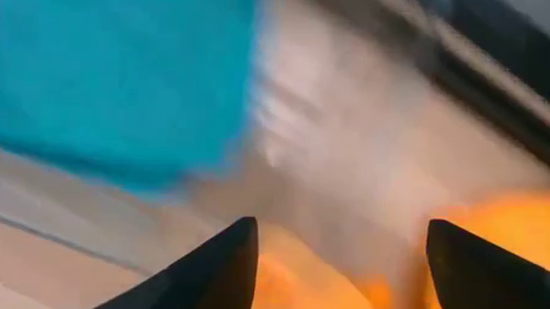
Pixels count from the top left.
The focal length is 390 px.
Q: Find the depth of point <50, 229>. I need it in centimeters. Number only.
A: 24
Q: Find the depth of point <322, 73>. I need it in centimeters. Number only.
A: 25
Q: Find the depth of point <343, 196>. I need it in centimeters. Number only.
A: 25
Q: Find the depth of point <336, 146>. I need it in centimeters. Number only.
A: 25
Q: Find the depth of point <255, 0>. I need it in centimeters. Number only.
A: 24
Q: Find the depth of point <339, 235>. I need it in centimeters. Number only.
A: 25
